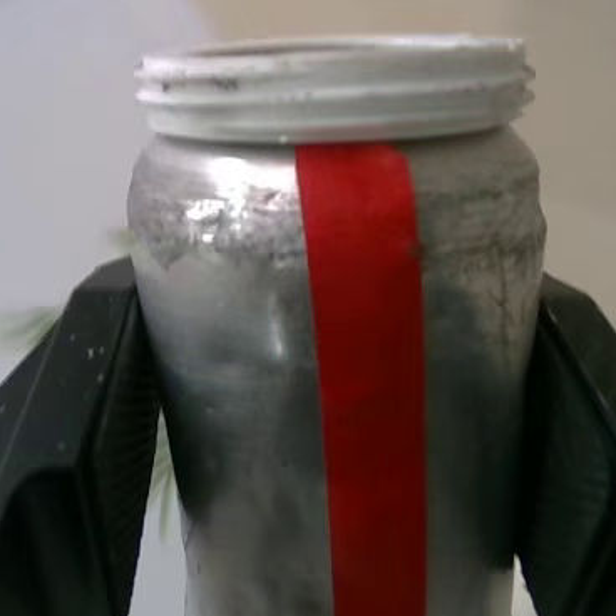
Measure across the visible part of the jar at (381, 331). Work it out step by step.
Physical size ~ 4.0 cm
Endpoints: (148, 331), (533, 331)
Size in pixels = 533 - 148 = 385 px
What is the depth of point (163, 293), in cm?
6.7
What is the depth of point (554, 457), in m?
0.069
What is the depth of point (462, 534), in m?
0.068
